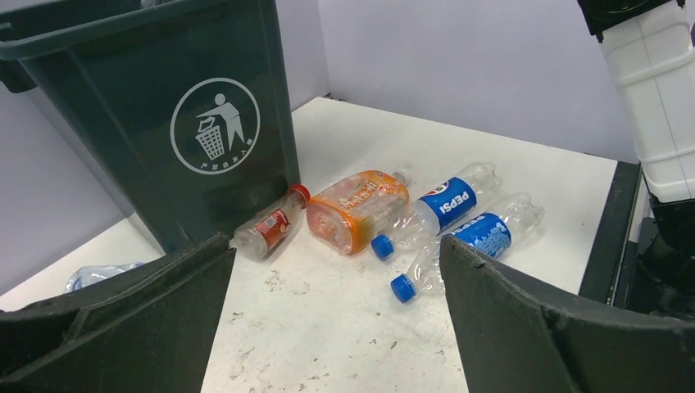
### width of the bottle at x=469, y=190, in cm? Leave out the unit.
5.8

### What's the range from the camera to the bottle at x=469, y=190, in cm? Leave out the unit.
52.6

### please estimate depth for the red cap
In cm, please. Leave out the unit.
60.5

